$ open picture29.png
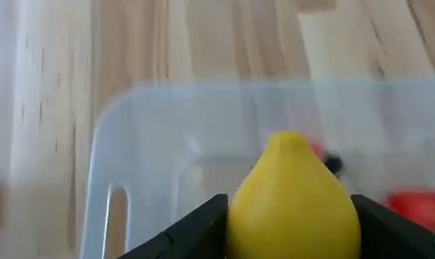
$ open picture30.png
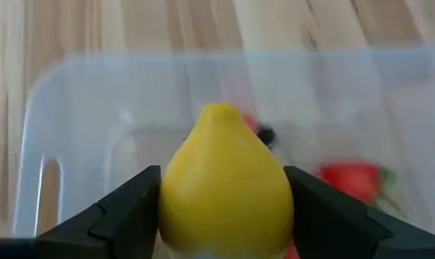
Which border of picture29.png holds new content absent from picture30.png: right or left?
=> Left.
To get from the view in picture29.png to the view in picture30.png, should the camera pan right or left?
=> Right.
